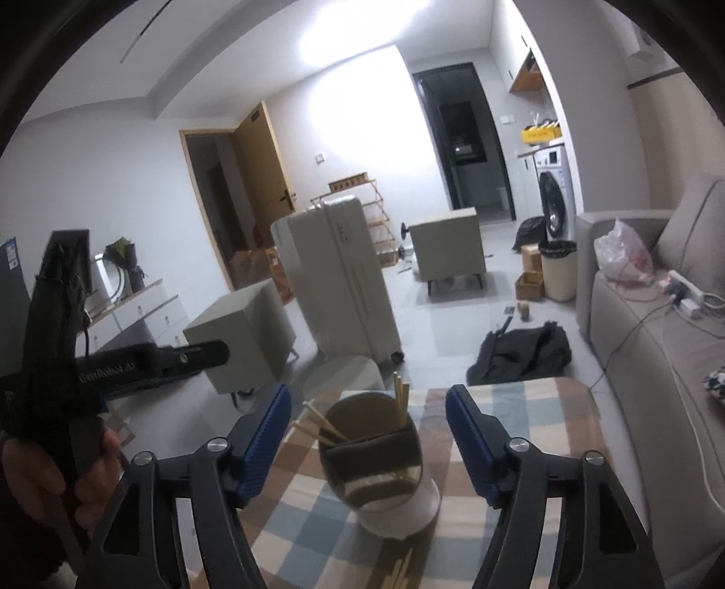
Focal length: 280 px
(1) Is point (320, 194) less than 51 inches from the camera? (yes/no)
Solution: no
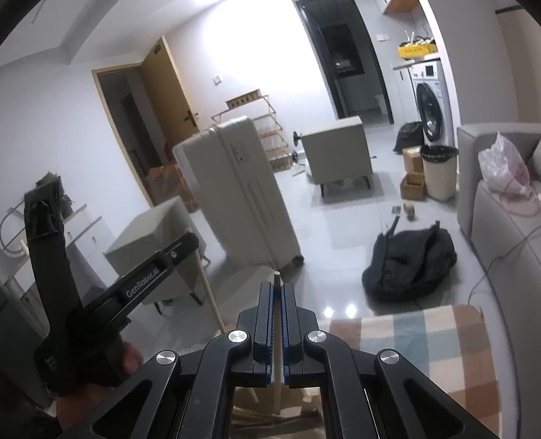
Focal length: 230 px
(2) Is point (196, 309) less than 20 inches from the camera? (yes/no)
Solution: no
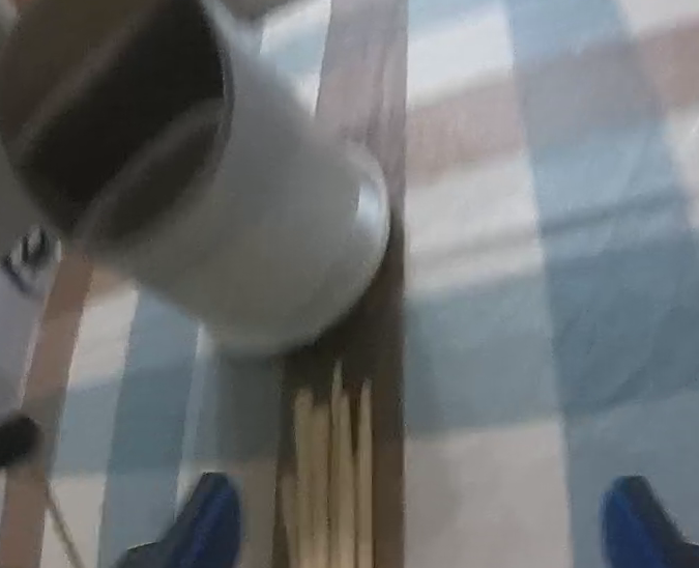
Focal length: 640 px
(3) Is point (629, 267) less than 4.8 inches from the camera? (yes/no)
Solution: no
